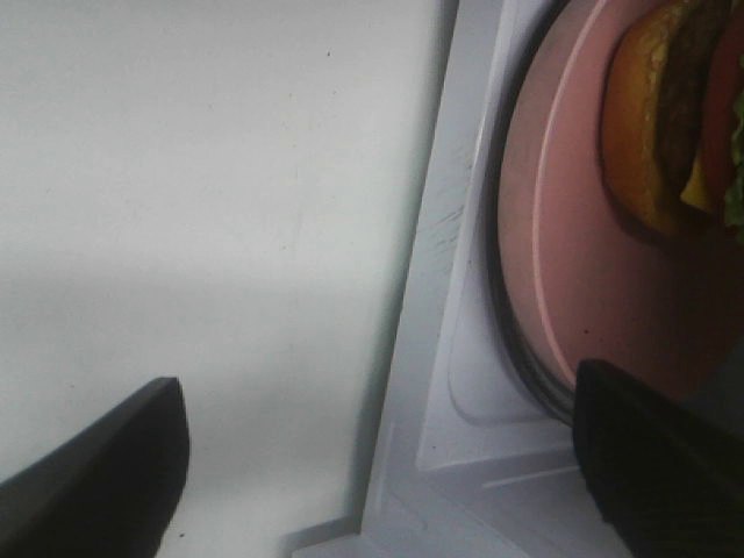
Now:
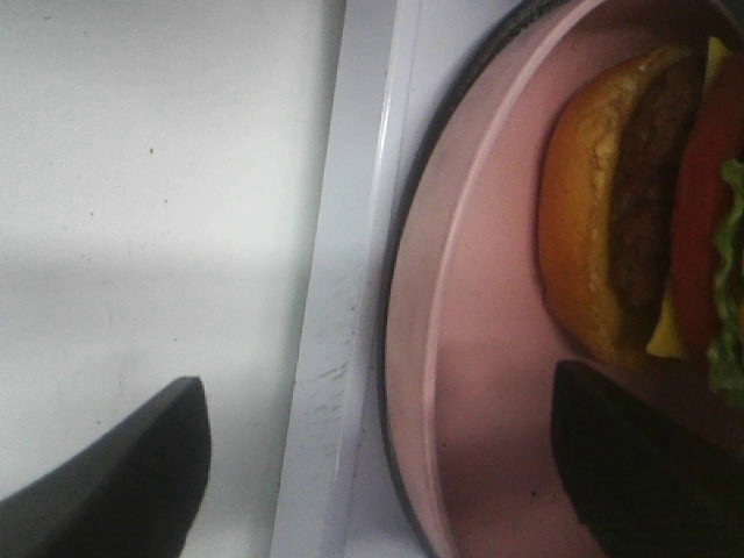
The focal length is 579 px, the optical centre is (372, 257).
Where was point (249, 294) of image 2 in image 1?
[384, 164]
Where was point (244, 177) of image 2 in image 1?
[388, 74]
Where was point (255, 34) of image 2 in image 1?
out of view
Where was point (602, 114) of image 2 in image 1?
[657, 30]
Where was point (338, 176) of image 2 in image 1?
[462, 70]
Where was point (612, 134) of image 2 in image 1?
[663, 44]
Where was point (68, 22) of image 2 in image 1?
out of view
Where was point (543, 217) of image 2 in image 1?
[608, 110]
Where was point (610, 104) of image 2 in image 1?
[663, 23]
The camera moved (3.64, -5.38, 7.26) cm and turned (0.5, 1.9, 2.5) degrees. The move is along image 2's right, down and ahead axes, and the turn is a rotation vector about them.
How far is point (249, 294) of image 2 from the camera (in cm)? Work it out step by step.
Same point in image 1: (384, 164)
Lens distortion: small
Without the rotation = (384, 164) rotated by (-0.5, -1.9, -2.5) degrees = (361, 169)
Shift in y = 169 - 294 = -125 px
Pixels from centre = 169 - 257 = -88 px
Depth = (focal length * move down - pixels from centre * move ahead) / shift = (579 * (-5.38) - (-88) * 7.26) / (-125) = (-3115.02 - (-638.88)) / (-125) = -2476.14 / (-125) = 19.8 cm
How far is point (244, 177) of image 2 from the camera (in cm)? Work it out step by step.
Same point in image 1: (388, 74)
Lens distortion: small
Without the rotation = (388, 74) rotated by (-0.5, -1.9, -2.5) degrees = (361, 79)
Shift in x = 361 - 244 = 117 px
Pixels from centre = 361 - 372 = -11 px
Depth = (focal length * move right - pixels from centre * move ahead) / shift = (579 * 3.64 - (-11) * 7.26) / 117 = (2107.56 - (-79.86)) / 117 = 2187.42 / 117 = 18.7 cm
